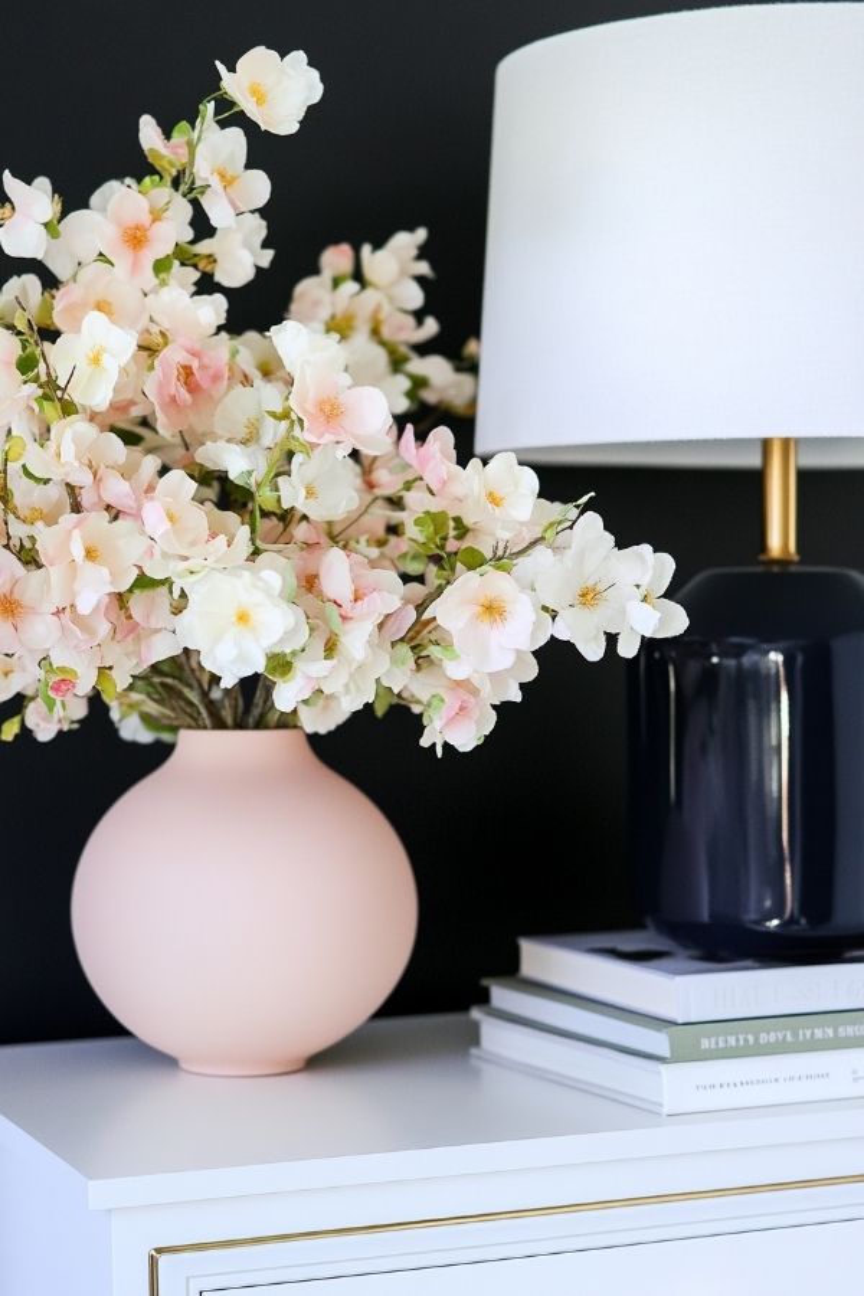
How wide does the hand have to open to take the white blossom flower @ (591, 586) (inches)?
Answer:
3.1 inches.
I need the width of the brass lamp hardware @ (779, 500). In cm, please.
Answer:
2.3 centimeters.
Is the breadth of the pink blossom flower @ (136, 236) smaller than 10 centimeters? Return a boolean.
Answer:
True
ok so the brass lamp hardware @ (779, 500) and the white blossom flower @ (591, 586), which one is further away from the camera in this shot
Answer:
The brass lamp hardware.
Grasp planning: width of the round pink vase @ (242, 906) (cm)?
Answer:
20.9 centimeters.
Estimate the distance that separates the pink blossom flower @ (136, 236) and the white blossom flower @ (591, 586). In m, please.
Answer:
0.339 meters.
